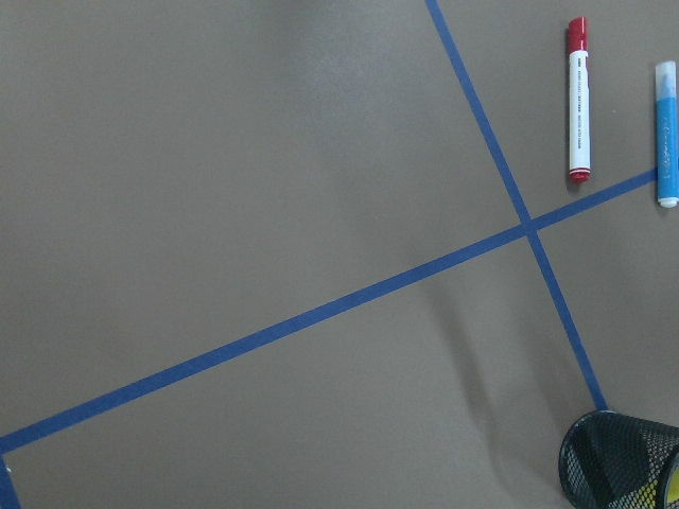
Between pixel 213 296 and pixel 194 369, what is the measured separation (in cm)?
5.0

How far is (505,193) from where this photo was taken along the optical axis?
396 mm

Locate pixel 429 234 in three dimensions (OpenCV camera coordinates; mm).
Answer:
(68, -17, 376)

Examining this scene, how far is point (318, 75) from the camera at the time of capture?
0.372 metres

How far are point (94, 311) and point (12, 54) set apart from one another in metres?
0.179

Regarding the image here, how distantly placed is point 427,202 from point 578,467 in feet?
0.752

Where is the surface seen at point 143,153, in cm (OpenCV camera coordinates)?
(-13.3, -7.0, 33.5)

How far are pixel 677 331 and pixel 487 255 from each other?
0.615ft

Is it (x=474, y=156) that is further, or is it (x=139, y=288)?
(x=474, y=156)

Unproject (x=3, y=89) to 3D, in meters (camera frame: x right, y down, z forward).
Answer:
(-0.219, -0.109, 0.320)

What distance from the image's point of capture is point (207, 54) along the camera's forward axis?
1.162ft

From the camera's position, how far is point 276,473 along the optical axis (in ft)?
1.078

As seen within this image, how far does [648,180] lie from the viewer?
1.417 feet

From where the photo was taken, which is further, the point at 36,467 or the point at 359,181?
the point at 359,181

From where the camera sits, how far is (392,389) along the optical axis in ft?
1.162

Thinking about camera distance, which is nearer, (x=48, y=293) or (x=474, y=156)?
(x=48, y=293)

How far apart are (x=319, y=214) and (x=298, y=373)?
114mm

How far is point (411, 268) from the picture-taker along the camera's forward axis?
0.369m

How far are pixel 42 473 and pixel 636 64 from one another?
56.4 centimetres

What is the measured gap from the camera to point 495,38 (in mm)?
413

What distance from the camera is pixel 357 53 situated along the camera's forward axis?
382 millimetres
